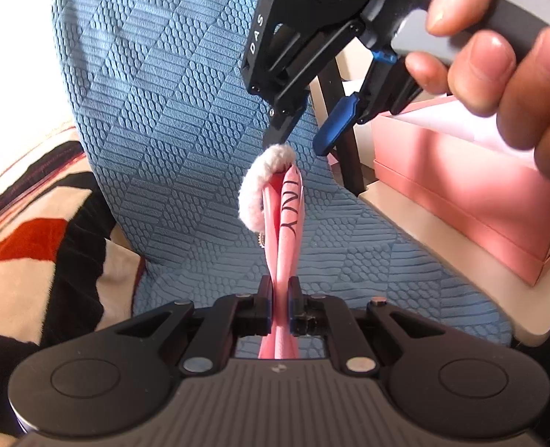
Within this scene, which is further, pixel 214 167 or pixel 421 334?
pixel 214 167

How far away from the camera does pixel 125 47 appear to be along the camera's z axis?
12.50 inches

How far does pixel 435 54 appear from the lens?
8.1cm

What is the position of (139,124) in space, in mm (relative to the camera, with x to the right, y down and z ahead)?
(-209, -153, 373)

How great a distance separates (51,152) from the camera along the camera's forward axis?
702mm

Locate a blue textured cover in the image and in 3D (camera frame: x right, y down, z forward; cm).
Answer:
[163, 134], at (-17.4, -13.7, 38.9)

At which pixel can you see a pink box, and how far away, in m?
(465, 201), 0.306 m

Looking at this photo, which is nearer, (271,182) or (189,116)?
(271,182)

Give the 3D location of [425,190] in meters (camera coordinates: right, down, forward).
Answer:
(0.236, -0.052, 0.386)

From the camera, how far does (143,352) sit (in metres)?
0.061

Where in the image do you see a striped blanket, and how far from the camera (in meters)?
[41, 252], 0.239 meters

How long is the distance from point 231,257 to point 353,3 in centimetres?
38.1

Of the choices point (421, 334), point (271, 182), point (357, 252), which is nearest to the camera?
point (421, 334)

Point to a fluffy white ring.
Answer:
(257, 193)

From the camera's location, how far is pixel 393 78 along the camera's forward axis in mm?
140

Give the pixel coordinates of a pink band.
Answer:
(285, 245)

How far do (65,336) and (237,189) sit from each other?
344 mm

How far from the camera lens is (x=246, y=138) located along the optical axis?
0.434 metres

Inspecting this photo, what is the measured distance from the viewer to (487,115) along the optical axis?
0.234ft

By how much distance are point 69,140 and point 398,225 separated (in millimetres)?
1011

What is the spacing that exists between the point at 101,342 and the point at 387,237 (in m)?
0.371

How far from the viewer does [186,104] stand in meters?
0.382
